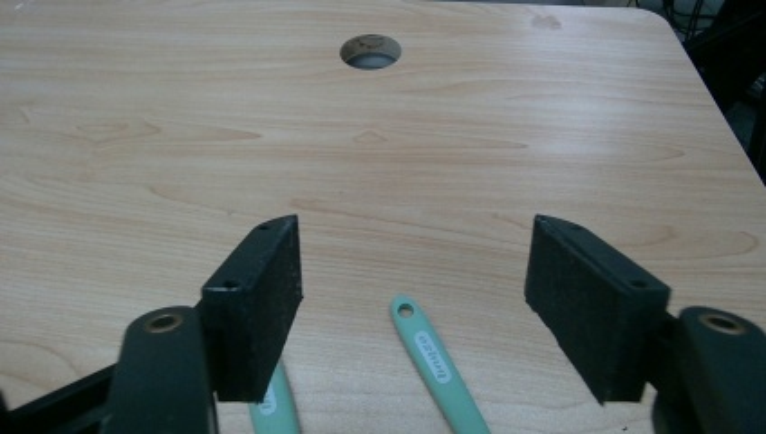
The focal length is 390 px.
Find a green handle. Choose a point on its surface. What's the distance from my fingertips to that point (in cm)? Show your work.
Where the fingertips would meet: pixel (413, 247), depth ~ 11.2 cm
Green handle: pixel (438, 367), depth ~ 16.9 cm
Ahead = object depth - fingertip depth = 16.9 - 11.2 = 5.7 cm
Right of the fingertips ~ 1.5 cm
Down from the fingertips ~ 5.6 cm
Distance = sqrt(ahead**2 + right**2 + down**2) = sqrt(5.7**2 + 1.5**2 + 5.6**2) = 8.1 cm
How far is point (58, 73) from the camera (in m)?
0.309
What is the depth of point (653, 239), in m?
0.212
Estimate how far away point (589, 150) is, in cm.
24.9
